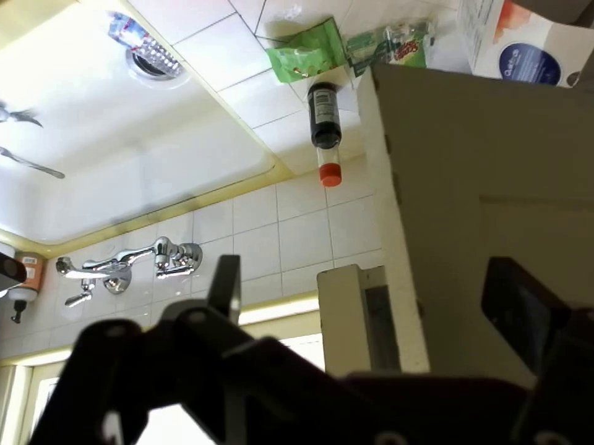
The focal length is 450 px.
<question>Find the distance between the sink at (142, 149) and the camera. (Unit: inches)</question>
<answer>Looks like 41.9 in.</answer>
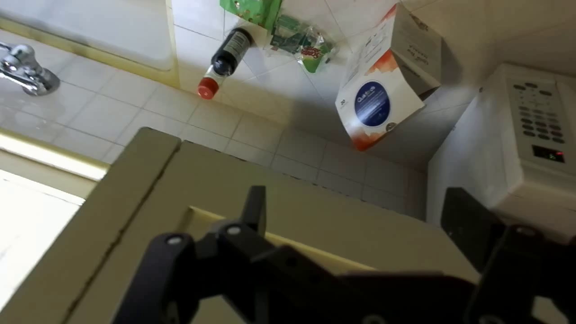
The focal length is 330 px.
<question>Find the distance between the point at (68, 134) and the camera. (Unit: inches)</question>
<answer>Looks like 27.3 in.</answer>
